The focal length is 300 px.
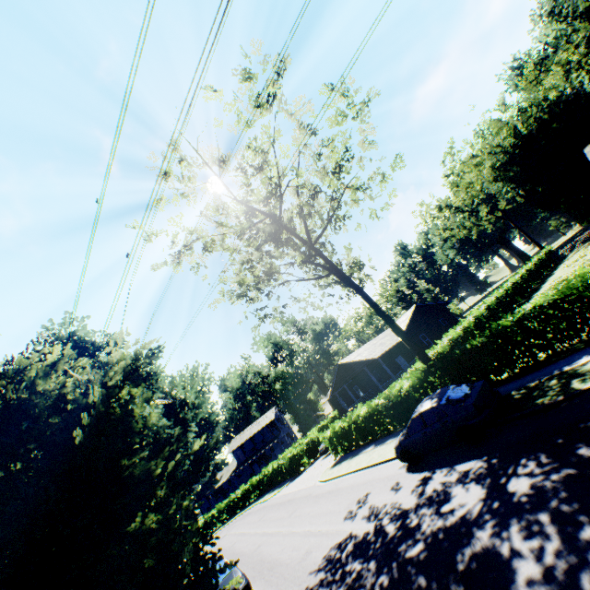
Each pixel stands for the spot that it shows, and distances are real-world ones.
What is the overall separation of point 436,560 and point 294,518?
1360 cm

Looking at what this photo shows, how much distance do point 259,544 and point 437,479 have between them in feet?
45.5

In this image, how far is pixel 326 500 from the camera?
52.5 feet

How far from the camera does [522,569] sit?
15.6 ft

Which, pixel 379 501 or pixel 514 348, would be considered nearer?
pixel 379 501

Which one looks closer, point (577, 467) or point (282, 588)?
point (577, 467)

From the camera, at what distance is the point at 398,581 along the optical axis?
6496mm

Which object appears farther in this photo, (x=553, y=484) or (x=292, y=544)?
(x=292, y=544)

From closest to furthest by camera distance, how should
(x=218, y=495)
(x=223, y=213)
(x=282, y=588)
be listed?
(x=282, y=588) → (x=223, y=213) → (x=218, y=495)

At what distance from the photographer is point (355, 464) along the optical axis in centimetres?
1819

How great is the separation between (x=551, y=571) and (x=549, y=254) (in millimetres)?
50593

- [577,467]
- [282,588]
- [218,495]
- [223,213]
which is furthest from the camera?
[218,495]

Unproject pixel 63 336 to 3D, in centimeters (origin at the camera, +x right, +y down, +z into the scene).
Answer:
(-2501, 453, 3183)

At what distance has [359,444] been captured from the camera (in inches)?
891

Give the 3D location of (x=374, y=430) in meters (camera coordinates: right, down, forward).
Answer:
(5.42, 9.18, 20.06)

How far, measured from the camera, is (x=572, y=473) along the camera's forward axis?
577cm

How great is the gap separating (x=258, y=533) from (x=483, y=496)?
19.0 m

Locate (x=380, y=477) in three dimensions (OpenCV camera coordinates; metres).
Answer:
(3.86, 8.25, 13.36)

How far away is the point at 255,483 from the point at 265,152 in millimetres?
40064

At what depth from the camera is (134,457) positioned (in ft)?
11.4

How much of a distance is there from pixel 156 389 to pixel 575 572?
39.3m

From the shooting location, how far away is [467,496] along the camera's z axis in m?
7.49

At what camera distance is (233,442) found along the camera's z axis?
59.9m
